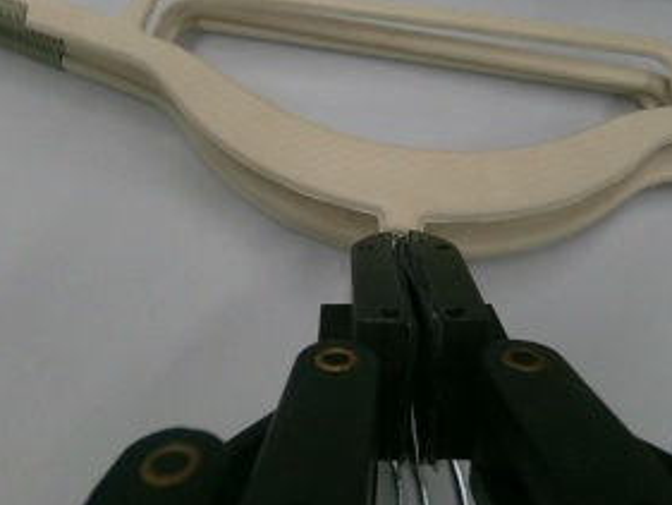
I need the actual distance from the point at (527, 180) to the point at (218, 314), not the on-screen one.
I'd say 7.7cm.
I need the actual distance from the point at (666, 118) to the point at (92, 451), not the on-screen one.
I'd say 14.9cm.
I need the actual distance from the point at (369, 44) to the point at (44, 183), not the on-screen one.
I'd say 10.0cm.
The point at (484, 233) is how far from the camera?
11.3cm.
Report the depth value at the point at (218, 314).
Approximately 12.7cm.
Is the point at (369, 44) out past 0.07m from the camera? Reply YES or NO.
YES
